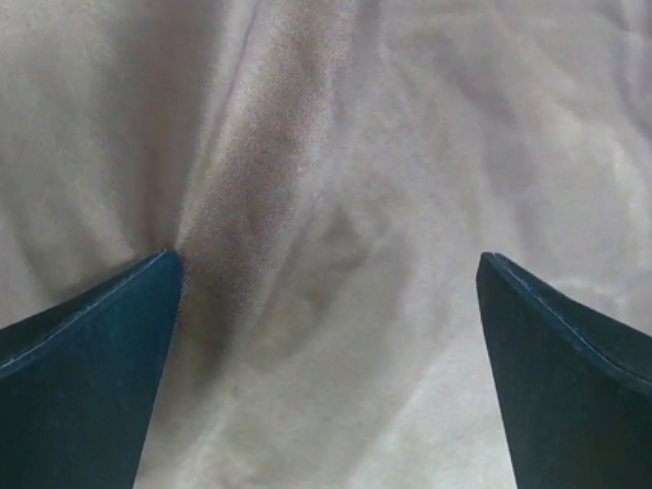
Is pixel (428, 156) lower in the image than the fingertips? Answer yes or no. No
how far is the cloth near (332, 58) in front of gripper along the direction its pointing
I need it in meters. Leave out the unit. 0.047
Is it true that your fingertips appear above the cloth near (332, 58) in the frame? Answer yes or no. No
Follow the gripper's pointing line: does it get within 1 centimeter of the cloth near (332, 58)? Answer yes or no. No
